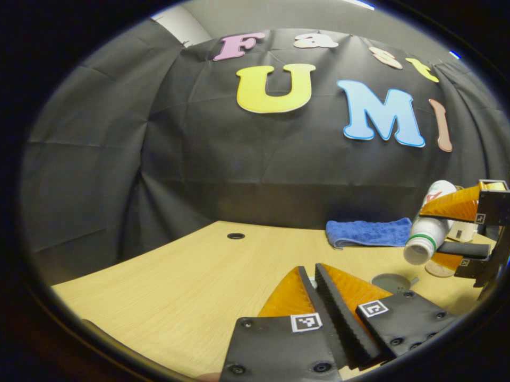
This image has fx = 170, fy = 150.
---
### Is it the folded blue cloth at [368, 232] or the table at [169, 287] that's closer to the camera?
The table.

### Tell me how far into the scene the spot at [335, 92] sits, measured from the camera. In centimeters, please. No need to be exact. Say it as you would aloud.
Fifty-two centimetres.

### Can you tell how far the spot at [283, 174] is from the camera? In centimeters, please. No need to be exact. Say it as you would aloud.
Fifty-nine centimetres.

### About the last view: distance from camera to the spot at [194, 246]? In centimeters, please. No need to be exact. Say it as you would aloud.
Forty-one centimetres.

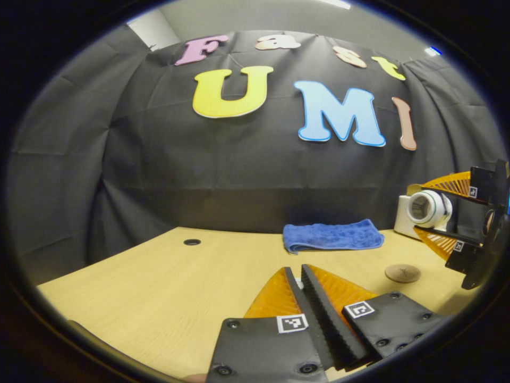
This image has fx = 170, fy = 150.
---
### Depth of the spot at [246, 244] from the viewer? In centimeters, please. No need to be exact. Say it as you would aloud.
Fifty-one centimetres.

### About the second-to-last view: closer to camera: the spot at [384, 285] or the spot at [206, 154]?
The spot at [384, 285].

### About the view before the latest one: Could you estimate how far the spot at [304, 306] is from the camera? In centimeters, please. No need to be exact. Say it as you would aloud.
Seven centimetres.

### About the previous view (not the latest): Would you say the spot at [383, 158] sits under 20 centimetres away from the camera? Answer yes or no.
No.

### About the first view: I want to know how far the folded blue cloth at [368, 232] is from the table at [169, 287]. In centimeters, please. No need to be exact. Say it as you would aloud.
Fifty-four centimetres.

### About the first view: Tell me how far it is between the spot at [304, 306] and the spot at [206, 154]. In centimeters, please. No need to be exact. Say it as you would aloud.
Sixty-seven centimetres.

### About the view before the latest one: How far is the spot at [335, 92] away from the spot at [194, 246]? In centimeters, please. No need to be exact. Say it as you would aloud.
Eighty-one centimetres.

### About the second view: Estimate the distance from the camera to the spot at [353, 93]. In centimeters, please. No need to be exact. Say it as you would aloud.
Fifty-three centimetres.

